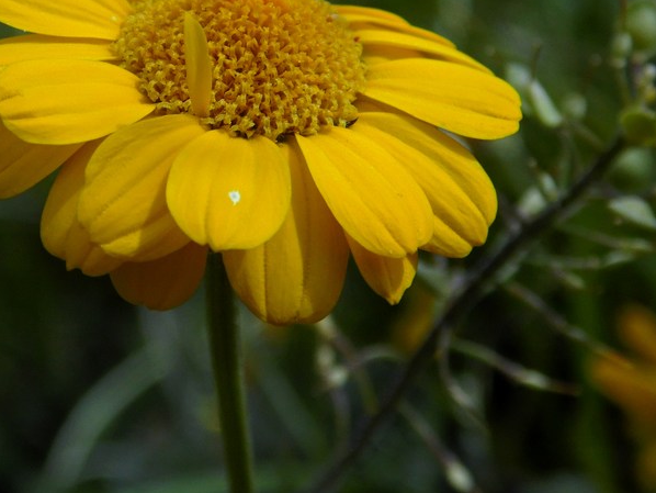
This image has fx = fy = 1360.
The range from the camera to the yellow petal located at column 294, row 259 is eight centimetres.
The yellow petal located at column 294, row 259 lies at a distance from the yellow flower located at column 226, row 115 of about one centimetre.
